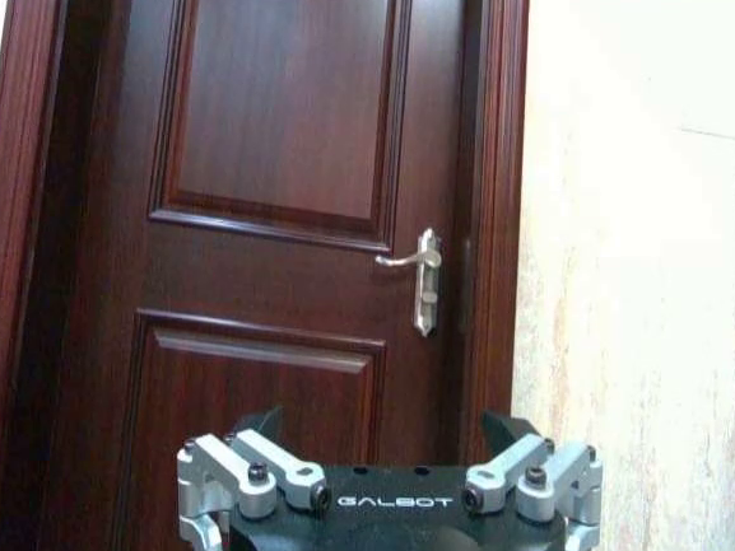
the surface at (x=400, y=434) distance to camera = 73.6 centimeters
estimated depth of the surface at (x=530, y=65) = 70.9 centimeters
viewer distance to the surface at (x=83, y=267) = 71.0 centimeters
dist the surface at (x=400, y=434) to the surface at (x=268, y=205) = 39.2 centimeters
